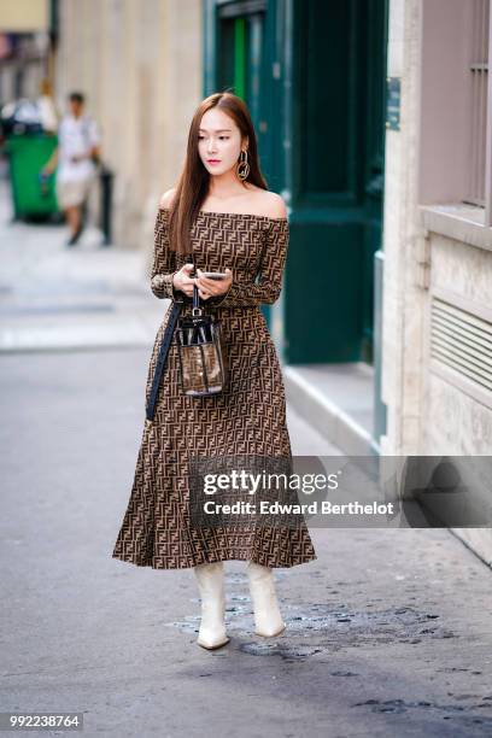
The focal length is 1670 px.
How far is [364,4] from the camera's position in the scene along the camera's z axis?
10.4m

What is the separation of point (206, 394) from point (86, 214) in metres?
21.4

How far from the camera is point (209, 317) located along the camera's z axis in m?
5.57

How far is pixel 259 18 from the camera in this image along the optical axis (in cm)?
1209

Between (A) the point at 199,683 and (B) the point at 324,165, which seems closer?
(A) the point at 199,683

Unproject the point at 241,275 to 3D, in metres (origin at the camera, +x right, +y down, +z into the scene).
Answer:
(-0.01, -0.32, 5.70)

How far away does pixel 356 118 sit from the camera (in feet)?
35.0

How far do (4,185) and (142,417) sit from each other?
88.0 ft

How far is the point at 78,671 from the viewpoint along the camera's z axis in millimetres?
5602

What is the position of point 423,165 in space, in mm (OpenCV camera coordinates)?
(801, -915, 7496)

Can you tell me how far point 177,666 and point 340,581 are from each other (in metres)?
1.26

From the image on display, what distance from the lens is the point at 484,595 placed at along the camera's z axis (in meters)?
6.47

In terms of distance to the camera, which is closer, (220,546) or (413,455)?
(220,546)

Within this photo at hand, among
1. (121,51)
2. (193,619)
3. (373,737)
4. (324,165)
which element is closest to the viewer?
(373,737)

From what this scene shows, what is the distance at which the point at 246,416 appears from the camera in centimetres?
573

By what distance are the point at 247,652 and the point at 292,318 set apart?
5.16 meters

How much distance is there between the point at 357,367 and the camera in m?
10.9

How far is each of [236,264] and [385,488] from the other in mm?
2645

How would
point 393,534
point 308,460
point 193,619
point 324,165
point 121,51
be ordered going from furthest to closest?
point 121,51
point 324,165
point 308,460
point 393,534
point 193,619

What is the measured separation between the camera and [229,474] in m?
5.70

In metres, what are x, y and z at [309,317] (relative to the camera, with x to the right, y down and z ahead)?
(0.41, -0.33, 10.78)

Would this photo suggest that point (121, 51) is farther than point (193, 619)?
Yes

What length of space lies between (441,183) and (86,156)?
47.9ft
